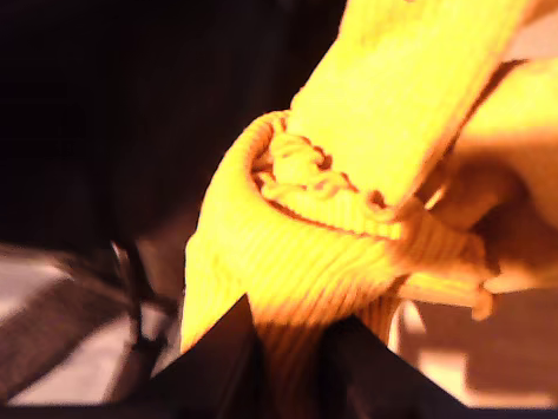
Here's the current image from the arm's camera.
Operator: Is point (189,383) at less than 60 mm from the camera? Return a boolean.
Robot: False
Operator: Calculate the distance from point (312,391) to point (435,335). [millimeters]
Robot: 196 mm
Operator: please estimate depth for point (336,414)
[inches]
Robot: 4 in
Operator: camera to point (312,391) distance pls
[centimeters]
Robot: 12 cm
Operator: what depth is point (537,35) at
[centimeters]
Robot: 31 cm
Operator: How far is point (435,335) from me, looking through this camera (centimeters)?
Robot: 29 cm
